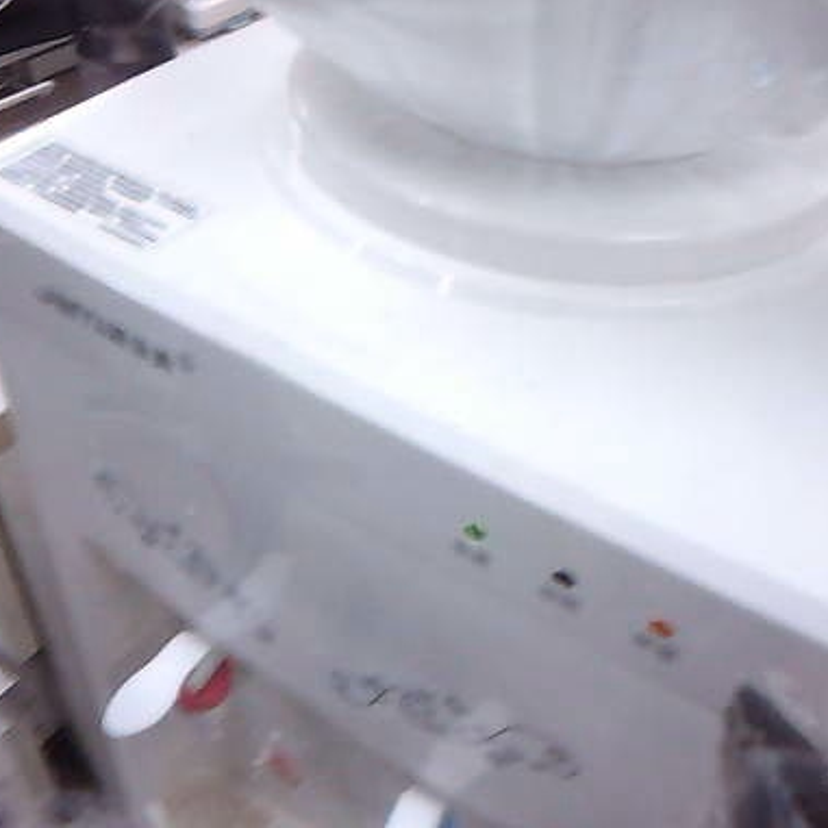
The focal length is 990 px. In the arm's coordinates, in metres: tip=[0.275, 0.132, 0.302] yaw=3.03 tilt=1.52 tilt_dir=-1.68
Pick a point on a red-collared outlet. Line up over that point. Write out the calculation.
Red-collared outlet: pixel (211, 687)
Spot straight below the gripper: below the picture
Offset right in the picture ≈ -0.076 m
Offset up in the picture ≈ 0.169 m
Picture right, in the arm's axes = (cos(yaw), sin(yaw)) = (cos(3.03), sin(3.03)) = (-0.994, 0.111)
Picture up, in the arm's axes = (-sin(yaw), cos(yaw)) = (-0.111, -0.994)
Move = offset right × picture right + offset up × picture up = -0.076 × (-0.994, 0.111) + 0.169 × (-0.111, -0.994) = (0.057, -0.176) m
Goal = tip + move = (0.275, 0.132) + (0.057, -0.176) = (0.332, -0.044) m
Length of the move = √(0.057² + (-0.176)²) = 0.185 m
Lined up to begin with (within 0.02 m)? 0.185 ≥ 0.02, so no
